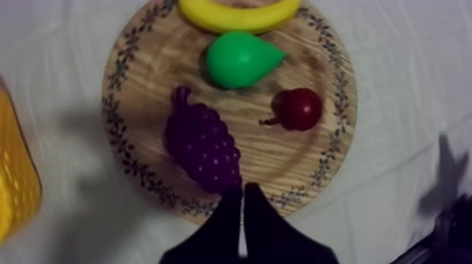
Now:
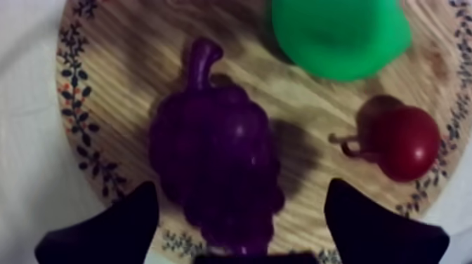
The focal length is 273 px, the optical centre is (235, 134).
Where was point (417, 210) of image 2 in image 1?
[339, 151]
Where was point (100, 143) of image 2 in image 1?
[136, 155]
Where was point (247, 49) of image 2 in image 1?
[202, 89]
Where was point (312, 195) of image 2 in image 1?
[262, 158]
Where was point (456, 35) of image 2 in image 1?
[320, 40]
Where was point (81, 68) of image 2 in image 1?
[119, 116]
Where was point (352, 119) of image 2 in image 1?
[269, 108]
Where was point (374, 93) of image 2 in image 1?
[277, 91]
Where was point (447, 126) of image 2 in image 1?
[335, 94]
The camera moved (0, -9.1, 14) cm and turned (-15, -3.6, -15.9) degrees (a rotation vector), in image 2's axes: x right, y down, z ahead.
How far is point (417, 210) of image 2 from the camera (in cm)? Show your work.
Same point in image 1: (339, 151)
Lens distortion: too large to triangulate
Depth by eye: about 19.2 cm
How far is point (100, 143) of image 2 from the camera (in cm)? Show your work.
Same point in image 1: (136, 155)
Lens distortion: too large to triangulate
Depth by eye: about 16.4 cm
